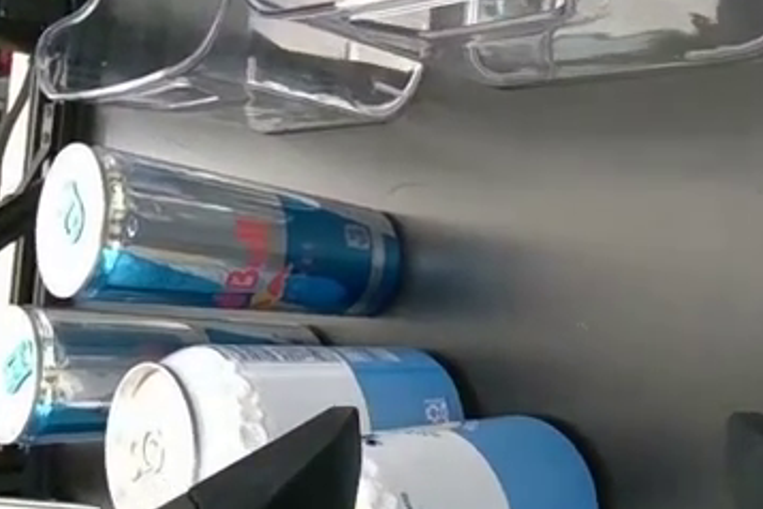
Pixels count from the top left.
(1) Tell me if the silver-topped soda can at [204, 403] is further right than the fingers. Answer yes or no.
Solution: No
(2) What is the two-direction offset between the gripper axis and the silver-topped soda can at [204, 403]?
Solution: Left: 9 cm, down: 5 cm
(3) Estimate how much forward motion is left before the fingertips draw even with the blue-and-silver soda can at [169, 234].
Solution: Roughly 13 cm
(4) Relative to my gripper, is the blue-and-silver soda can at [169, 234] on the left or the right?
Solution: Left
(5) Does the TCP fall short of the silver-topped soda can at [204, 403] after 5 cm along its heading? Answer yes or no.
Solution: Yes
